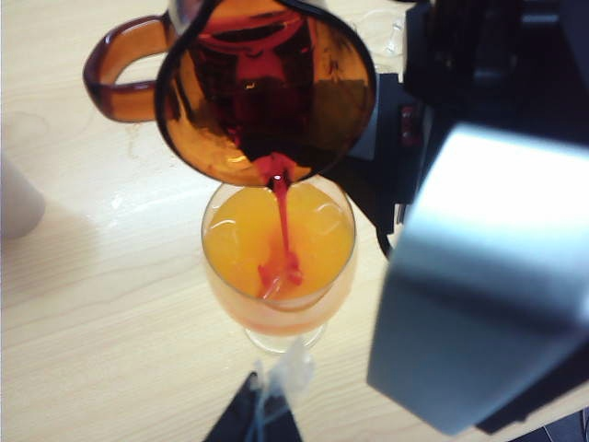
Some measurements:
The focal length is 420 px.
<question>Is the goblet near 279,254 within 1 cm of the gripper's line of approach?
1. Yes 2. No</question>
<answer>2</answer>
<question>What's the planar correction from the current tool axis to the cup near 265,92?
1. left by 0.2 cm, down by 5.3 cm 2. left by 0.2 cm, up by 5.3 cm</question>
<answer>2</answer>
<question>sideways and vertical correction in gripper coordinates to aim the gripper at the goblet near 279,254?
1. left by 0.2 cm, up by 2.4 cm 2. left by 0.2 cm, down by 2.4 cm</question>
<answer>2</answer>
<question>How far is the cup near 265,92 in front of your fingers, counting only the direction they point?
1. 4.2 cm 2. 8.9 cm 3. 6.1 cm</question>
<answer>3</answer>
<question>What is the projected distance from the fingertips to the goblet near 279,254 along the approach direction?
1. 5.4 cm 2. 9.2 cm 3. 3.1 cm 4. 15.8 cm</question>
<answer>2</answer>
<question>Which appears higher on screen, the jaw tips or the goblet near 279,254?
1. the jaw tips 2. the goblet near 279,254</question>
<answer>2</answer>
